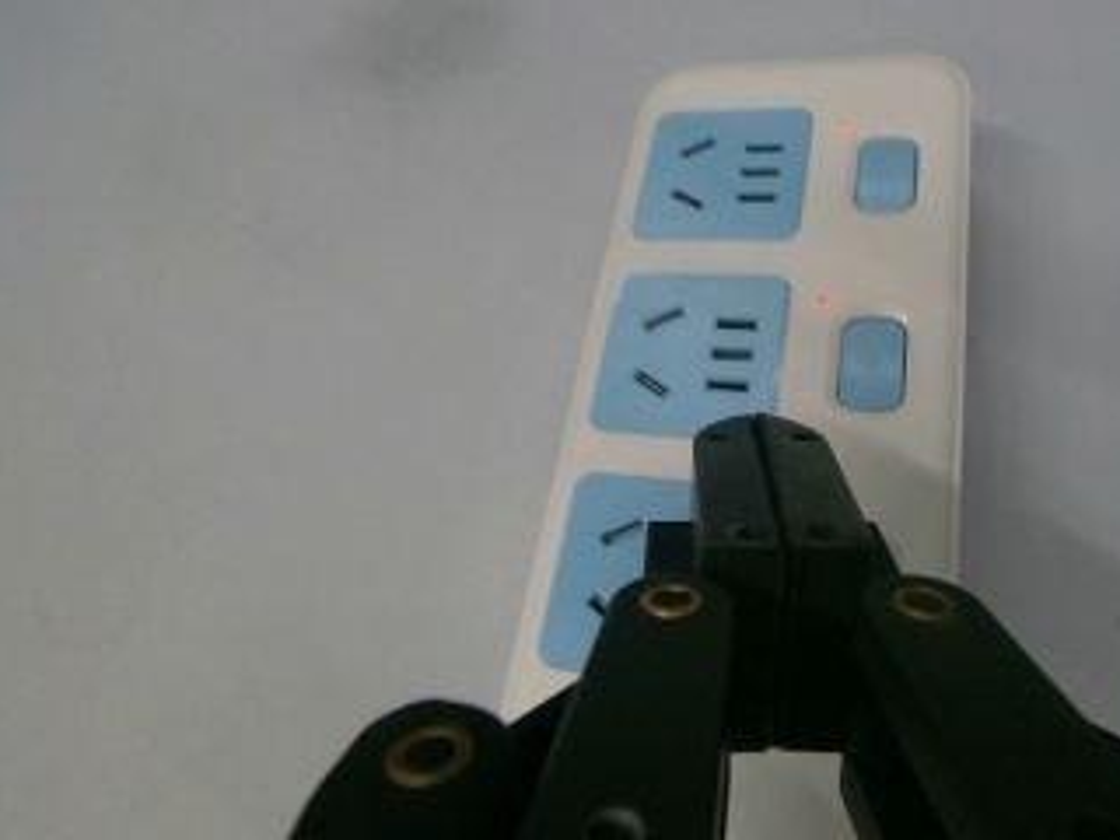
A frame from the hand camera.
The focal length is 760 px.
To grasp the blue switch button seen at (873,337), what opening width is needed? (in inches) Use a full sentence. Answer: The width across the blue switch button seen at (873,337) works out to 0.4 in.
